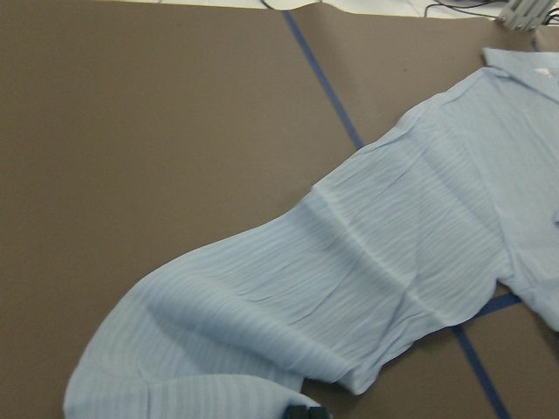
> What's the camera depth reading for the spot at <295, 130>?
38.1 cm
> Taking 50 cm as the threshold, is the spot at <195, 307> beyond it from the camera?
no
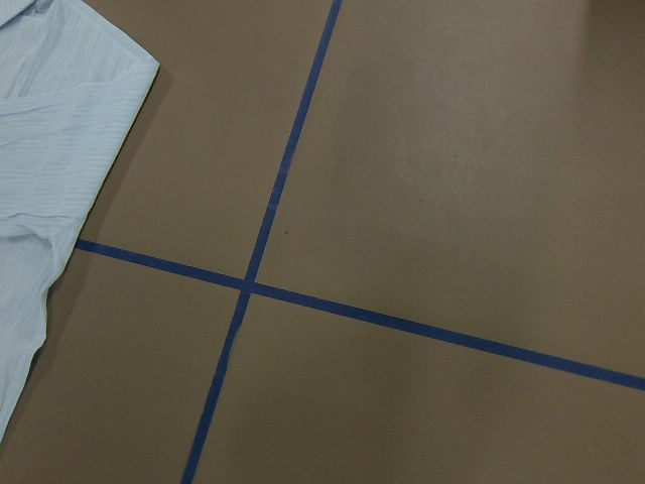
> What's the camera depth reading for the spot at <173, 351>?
41.3 cm
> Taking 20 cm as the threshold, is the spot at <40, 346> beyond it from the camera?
yes
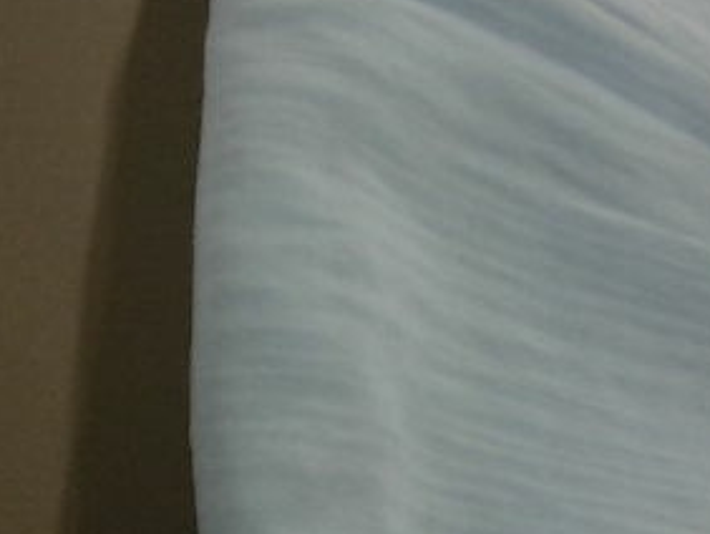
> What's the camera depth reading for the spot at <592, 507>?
18.0 cm
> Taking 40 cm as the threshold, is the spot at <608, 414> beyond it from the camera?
no
